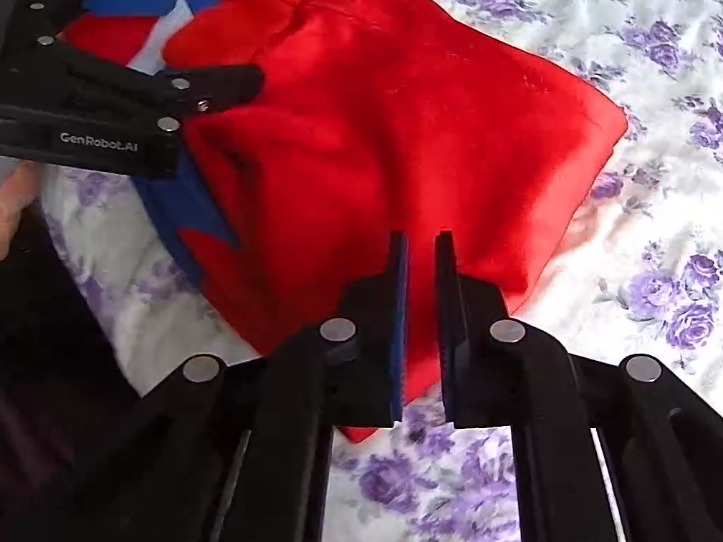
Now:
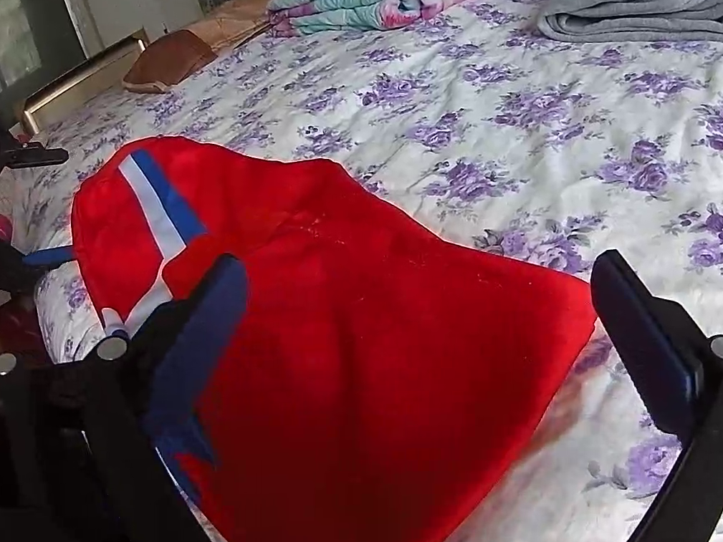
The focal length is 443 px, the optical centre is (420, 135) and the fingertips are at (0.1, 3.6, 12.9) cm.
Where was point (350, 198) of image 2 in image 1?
out of view
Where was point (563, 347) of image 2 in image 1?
[596, 164]
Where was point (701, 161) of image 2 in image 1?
[708, 61]
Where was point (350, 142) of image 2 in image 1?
out of view
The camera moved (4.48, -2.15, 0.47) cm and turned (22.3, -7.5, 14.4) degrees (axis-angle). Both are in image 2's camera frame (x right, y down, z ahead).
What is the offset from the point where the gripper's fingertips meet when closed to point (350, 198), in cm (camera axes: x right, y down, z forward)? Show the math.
Match in image 1: out of view, so can't triangulate
Estimated depth ≈ 24.9 cm
Right of the camera = (x - centre x) * depth / focal length = (350 - 420) * 24.9 / 443 = -3.9 cm
Down from the camera = (y - centre y) * depth / focal length = (198 - 135) * 24.9 / 443 = 3.5 cm
From the fingertips = (right, down, depth) - fingertips = (-3.9, 3.5, 24.9) - (0.1, 3.6, 12.9) = (-4.0, -0.1, 12.0) cm
Would the fingertips close on that exact spot? no
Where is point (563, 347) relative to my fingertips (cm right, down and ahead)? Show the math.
Match in image 1: (596, 164)
Lens distortion: significant, but it mostly cancels in the depth
Corrected for the turn = (596, 164) rotated by (-22.3, 7.5, -14.4) degrees = (713, 295)
Disparity in x = 713 - 563 = 150 px
Pixels from centre = 713 - 420 = 293 px
Depth = (focal length * move right - pixels from centre * move ahead) / disparity = (443 * 4.48 - 293 * 0.47) / 150 = (1984.64 - 137.71) / 150 = 1846.93 / 150 = 12.3 cm
Right of the camera ≈ 4.5 cm
Down from the camera ≈ 6.7 cm
From the fingertips = (right, down, depth) - fingertips = (4.5, 6.7, 12.3) - (0.1, 3.6, 12.9) = (4.4, 3.1, -0.6) cm
Would the fingertips close on that exact spot? no
